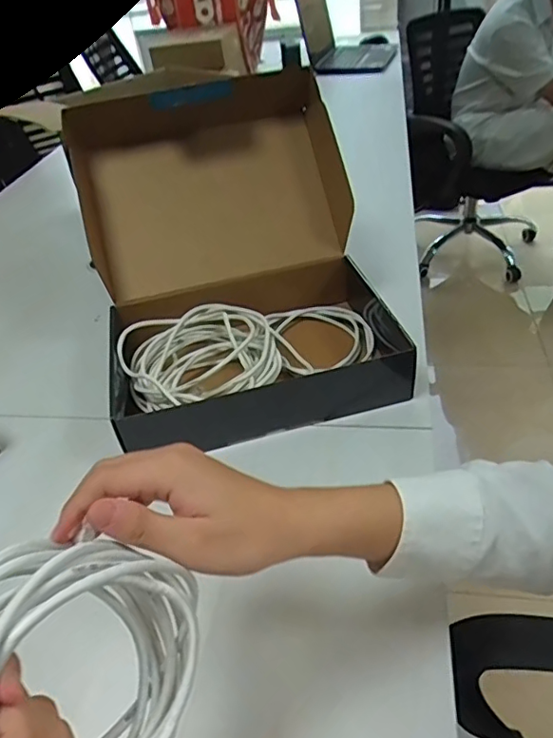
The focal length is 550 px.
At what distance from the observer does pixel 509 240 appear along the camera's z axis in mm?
2272

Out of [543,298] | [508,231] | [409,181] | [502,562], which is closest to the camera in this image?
[502,562]

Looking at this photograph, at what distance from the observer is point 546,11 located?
152.7 centimetres

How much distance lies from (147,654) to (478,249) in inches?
85.04

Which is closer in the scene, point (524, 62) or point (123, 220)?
point (123, 220)

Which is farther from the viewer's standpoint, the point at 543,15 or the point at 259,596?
the point at 543,15

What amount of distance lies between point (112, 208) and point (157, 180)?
0.255 feet

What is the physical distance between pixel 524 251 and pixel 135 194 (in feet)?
6.66

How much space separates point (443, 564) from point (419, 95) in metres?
2.63

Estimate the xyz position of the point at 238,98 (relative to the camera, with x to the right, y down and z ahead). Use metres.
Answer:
(-0.052, -0.377, 0.771)

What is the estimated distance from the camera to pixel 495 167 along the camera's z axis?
1.89 metres

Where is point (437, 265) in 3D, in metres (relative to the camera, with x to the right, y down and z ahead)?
(0.668, -0.427, 2.289)

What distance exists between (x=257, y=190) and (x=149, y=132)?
6.68 inches

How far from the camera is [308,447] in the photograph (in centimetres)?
63.7

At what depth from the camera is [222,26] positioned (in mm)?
1695

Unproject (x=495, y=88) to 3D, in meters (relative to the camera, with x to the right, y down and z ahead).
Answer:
(0.686, -0.876, 1.729)

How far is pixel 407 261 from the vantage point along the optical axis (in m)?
1.03

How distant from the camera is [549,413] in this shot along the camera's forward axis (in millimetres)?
1767

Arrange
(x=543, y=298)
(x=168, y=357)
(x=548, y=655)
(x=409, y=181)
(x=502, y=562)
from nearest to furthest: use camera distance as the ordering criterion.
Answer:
1. (x=502, y=562)
2. (x=548, y=655)
3. (x=168, y=357)
4. (x=409, y=181)
5. (x=543, y=298)

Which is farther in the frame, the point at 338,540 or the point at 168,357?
the point at 168,357

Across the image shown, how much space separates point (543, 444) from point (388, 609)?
5.270 feet

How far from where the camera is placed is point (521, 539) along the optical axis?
1.208 ft

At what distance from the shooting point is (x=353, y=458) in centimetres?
63.1
